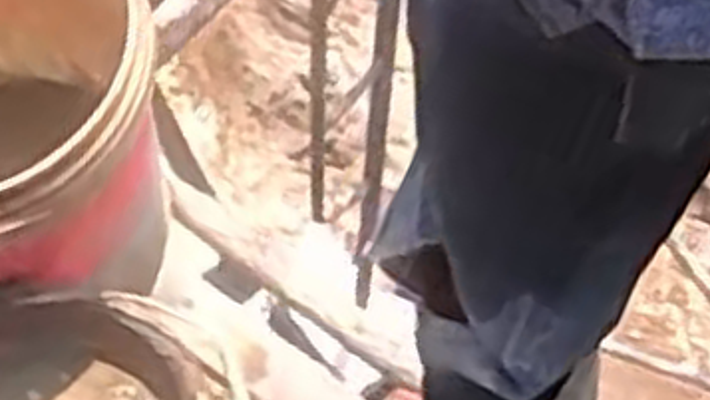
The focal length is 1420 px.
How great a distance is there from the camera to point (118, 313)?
1177 millimetres

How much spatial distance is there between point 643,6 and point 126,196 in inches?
35.63

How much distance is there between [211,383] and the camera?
1157 millimetres

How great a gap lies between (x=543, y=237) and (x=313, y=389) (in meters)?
0.586

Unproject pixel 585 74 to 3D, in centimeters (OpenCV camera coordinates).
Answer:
(11.0, -6.0, 69.4)

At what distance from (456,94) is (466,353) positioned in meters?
0.209

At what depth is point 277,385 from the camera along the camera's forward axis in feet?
4.409

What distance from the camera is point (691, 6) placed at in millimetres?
395

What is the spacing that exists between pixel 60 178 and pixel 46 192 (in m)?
0.015

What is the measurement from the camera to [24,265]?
1209 millimetres

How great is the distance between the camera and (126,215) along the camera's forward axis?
1265 mm

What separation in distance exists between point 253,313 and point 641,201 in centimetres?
67.0

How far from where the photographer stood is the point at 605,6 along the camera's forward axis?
16.01 inches

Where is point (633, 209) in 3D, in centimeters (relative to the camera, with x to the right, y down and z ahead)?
(16.0, 0.6, 83.0)

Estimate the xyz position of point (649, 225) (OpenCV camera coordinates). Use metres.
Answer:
(0.172, 0.016, 0.845)

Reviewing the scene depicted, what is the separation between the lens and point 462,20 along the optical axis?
0.717m

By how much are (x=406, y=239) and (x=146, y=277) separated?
531 mm

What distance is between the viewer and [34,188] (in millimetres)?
1064
